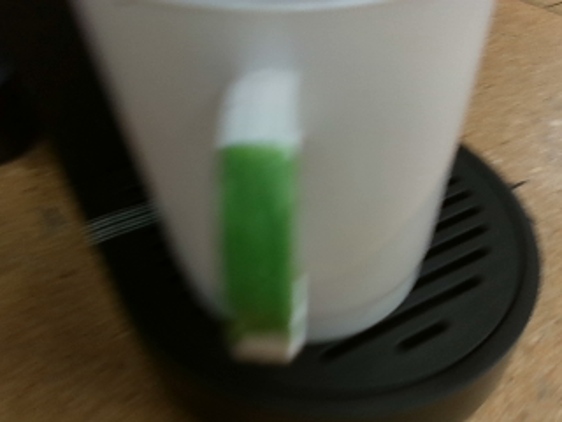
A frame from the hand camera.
1. Does the gap between the lens and the spot at (x=202, y=97) exceed 12 centimetres? (Y/N)
N
2. How far away from the viewer does the spot at (x=499, y=141) sit? Roughly is fine. Write numbers in words.
twenty-two centimetres
3. From the camera's point of view, which is nearer: the spot at (x=408, y=90) or the spot at (x=492, y=157)?
the spot at (x=408, y=90)
